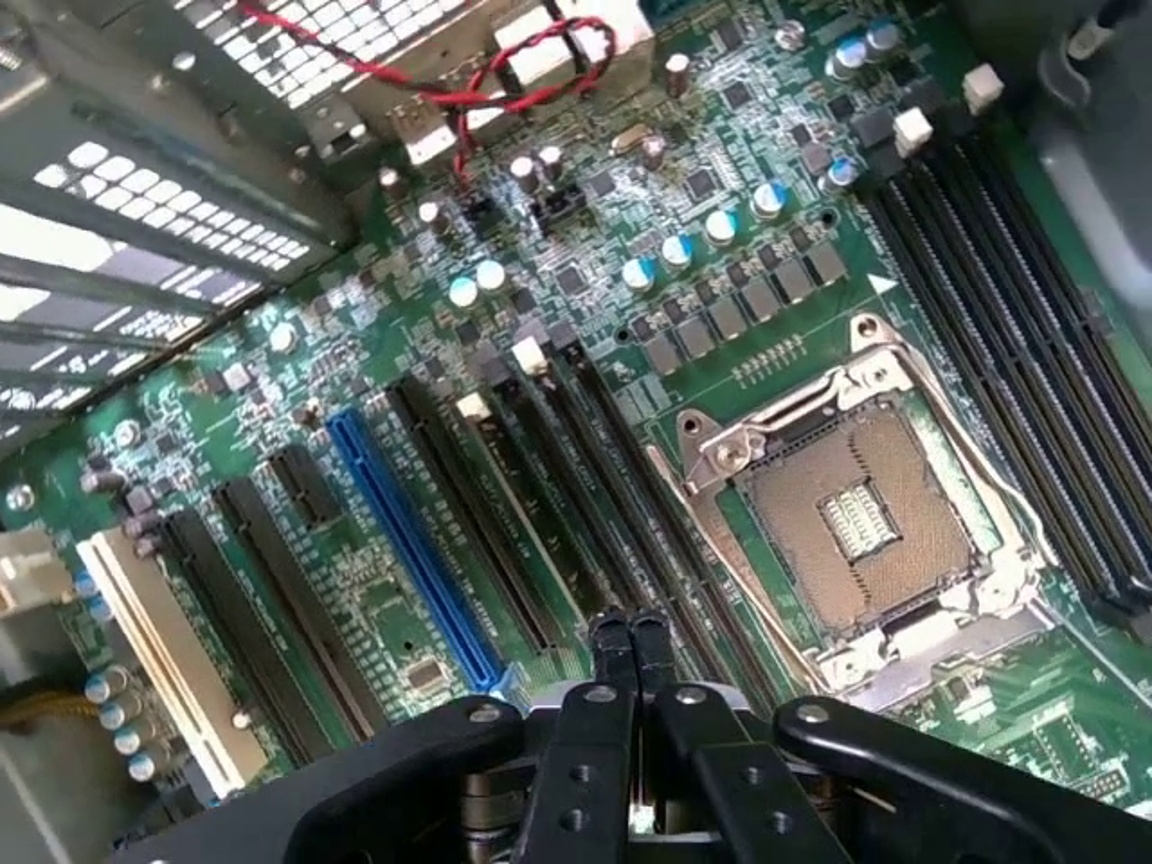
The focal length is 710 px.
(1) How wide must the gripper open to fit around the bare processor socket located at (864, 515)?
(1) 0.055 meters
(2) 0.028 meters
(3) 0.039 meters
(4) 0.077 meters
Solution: (4)
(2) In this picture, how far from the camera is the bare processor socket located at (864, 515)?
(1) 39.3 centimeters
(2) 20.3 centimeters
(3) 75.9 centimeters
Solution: (2)
